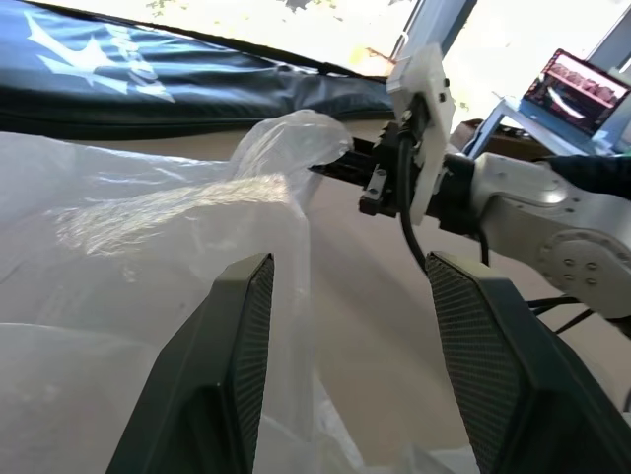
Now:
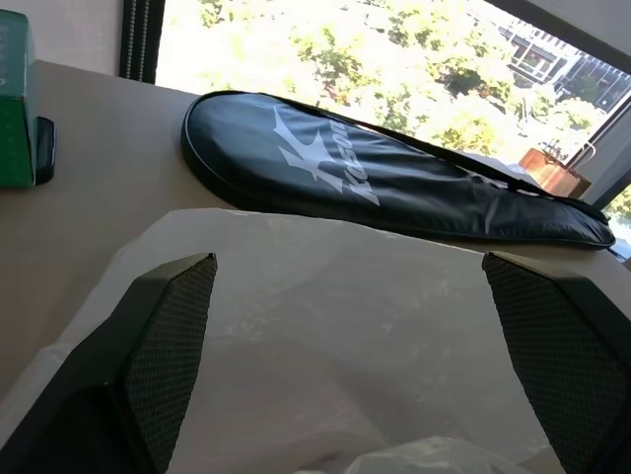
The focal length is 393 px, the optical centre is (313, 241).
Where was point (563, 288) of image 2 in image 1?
on the gripper
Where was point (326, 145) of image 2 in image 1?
[104, 50]
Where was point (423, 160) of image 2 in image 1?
[224, 55]
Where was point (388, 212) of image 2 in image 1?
[186, 107]
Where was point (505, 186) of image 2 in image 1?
[315, 71]
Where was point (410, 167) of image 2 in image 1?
[209, 63]
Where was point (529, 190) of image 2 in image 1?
[339, 72]
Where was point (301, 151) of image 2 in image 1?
[69, 58]
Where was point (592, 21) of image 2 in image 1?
out of view
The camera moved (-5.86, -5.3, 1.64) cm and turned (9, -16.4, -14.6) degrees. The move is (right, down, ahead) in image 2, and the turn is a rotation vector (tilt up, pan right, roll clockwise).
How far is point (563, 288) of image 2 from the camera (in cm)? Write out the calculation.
Match in image 1: it moves with the camera, so can't triangulate
Depth ≈ 7.5 cm
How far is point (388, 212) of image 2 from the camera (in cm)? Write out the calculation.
Match in image 1: (186, 107)
Lens distortion: small
Corrected for the turn = (186, 107) rotated by (-9, 16.4, 14.6) degrees = (331, 165)
Shift in x = 331 − 388 = -57 px
Pixels from centre = 331 − 313 = 18 px
Depth = (focal length × move right − pixels from centre × move ahead) / shift = (393 × (-5.86) − 18 × 1.64) / (-57) = (-2302.98 − 29.52) / (-57) = -2332.5 / (-57) = 40.9 cm
